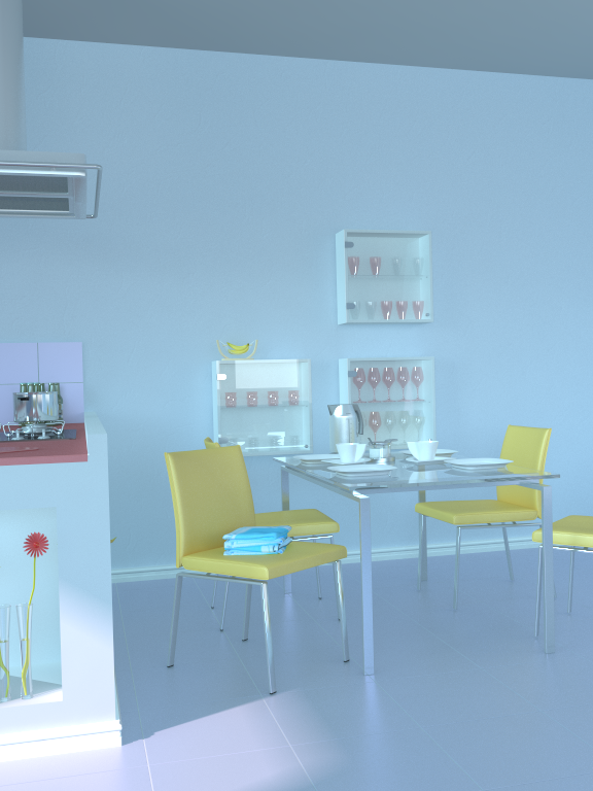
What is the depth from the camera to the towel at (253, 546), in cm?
297.4
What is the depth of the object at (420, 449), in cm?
351.9
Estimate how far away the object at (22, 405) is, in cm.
395.7
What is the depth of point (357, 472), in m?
3.189
